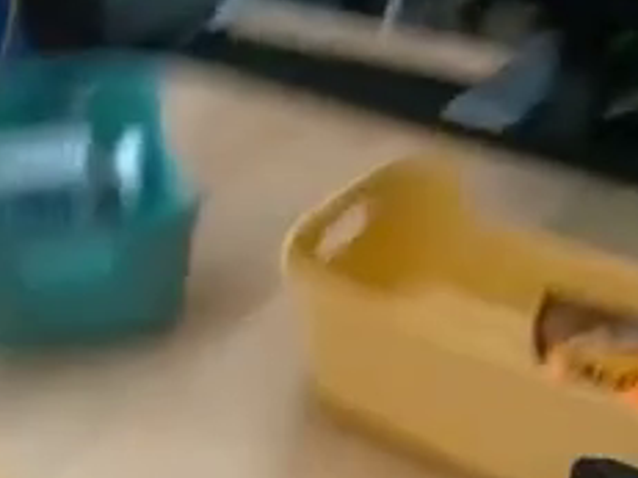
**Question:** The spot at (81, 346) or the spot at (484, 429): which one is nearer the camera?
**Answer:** The spot at (484, 429).

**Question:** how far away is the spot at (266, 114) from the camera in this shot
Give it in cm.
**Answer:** 68.4 centimeters.

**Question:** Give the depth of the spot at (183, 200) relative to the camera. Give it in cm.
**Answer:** 43.6 centimeters.

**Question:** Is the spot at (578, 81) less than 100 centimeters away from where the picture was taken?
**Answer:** Yes.

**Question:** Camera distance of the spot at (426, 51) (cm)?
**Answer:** 78.8 centimeters.

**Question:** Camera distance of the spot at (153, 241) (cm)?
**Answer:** 43.8 centimeters.

